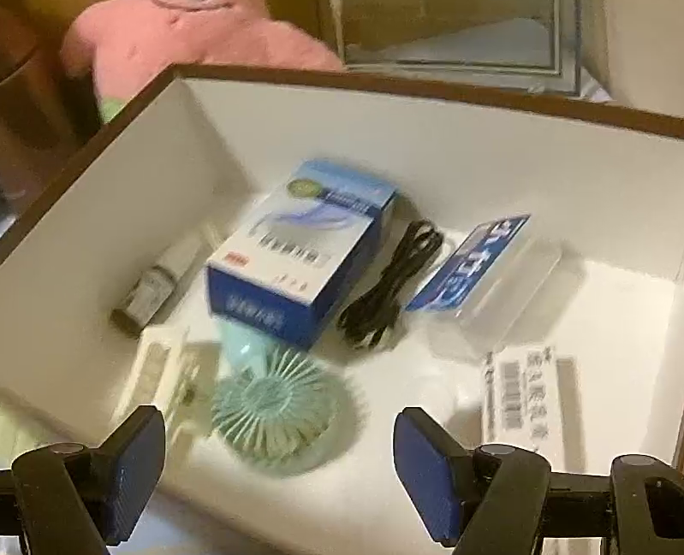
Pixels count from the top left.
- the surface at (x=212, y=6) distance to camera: 42 cm
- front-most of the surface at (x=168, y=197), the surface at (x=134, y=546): The surface at (x=134, y=546)
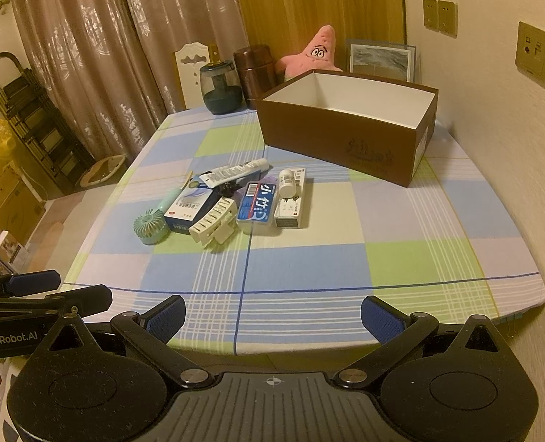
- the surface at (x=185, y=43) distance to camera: 135 cm
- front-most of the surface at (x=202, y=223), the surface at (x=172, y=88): The surface at (x=202, y=223)
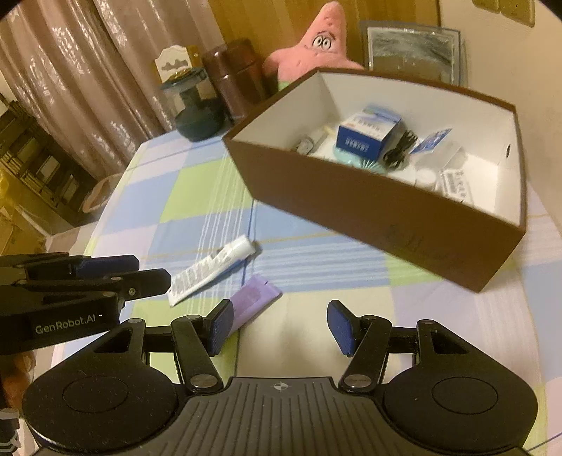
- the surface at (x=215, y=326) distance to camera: 10 cm
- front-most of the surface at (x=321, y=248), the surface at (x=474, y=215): The surface at (x=474, y=215)
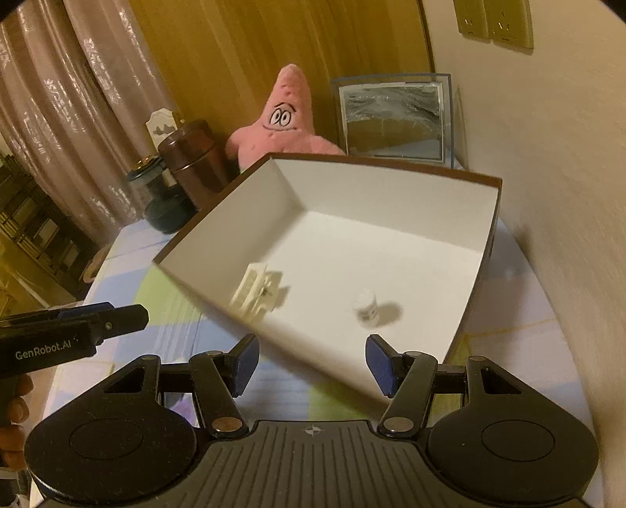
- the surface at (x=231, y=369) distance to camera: 10 cm
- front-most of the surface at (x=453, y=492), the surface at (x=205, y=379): The surface at (x=453, y=492)
